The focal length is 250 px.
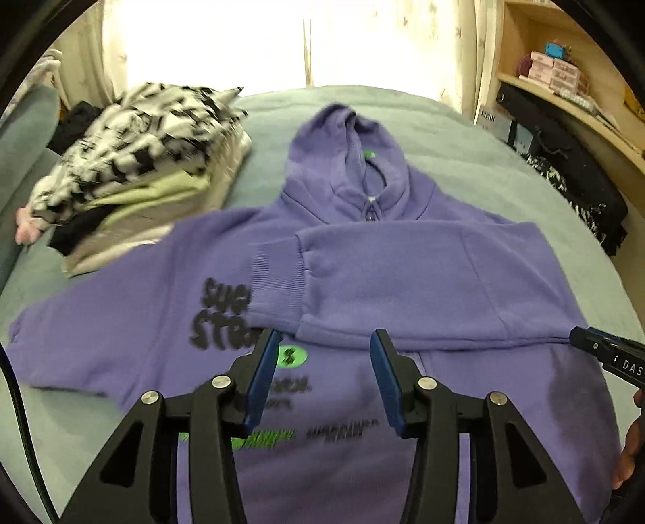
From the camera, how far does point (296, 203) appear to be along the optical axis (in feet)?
0.93

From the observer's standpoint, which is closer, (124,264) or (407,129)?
(124,264)

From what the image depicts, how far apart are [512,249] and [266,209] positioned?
1.046 feet

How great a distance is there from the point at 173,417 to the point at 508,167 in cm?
69.3

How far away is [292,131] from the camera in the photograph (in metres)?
0.48

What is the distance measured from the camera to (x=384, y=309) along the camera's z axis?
0.684 feet

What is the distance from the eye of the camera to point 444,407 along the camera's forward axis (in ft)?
0.20

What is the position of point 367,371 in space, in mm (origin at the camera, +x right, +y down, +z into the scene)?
(35, 74, 174)

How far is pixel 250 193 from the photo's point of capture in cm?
33.8

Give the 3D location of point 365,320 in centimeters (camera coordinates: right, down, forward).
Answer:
(3.7, 3.9, 20.3)

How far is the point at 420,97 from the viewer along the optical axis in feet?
2.61

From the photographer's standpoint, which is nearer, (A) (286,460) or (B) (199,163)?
(A) (286,460)

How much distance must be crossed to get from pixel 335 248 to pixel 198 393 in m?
0.20

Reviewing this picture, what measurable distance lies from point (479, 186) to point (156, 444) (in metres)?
0.50

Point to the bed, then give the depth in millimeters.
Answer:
[463,169], 402 millimeters

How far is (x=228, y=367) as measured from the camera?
0.17m

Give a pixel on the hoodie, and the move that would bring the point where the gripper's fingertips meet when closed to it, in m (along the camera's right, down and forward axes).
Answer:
(403, 282), offset (0.078, -0.026, 0.096)

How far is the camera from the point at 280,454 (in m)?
0.13

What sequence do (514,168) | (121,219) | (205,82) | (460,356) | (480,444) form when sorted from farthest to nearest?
(205,82)
(514,168)
(121,219)
(460,356)
(480,444)
